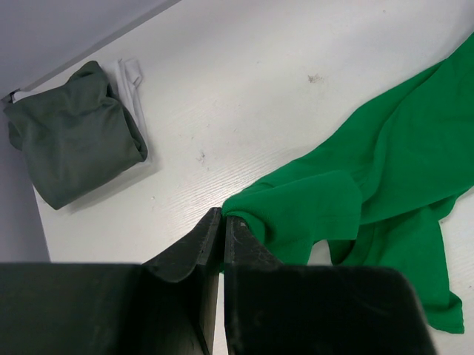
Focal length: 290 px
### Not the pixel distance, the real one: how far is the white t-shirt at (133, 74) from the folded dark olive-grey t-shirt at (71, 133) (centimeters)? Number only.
14.1

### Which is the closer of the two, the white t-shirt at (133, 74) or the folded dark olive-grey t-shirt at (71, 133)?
folded dark olive-grey t-shirt

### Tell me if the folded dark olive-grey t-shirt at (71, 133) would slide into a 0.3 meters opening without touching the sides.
Yes.

